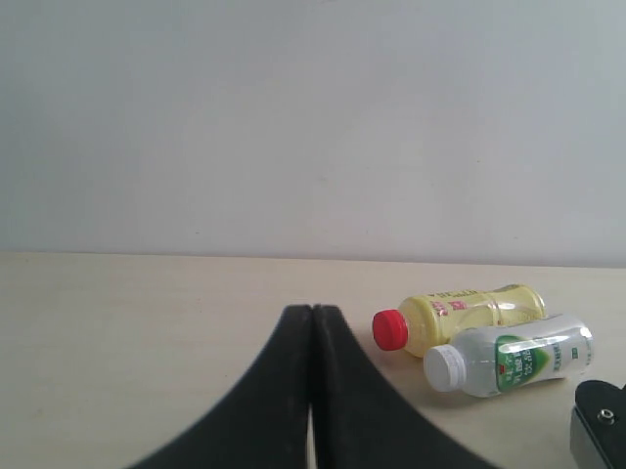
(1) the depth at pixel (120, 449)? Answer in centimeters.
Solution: The depth is 36.9 cm.
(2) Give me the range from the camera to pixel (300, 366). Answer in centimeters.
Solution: Roughly 8.7 cm.
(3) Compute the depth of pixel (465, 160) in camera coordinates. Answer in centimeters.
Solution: That's 72.0 cm.
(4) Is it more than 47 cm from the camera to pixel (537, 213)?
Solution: yes
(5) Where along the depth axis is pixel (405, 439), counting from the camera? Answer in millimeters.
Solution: Maybe 65 mm.
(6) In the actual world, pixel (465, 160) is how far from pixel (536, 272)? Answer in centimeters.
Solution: Approximately 21.4 cm.
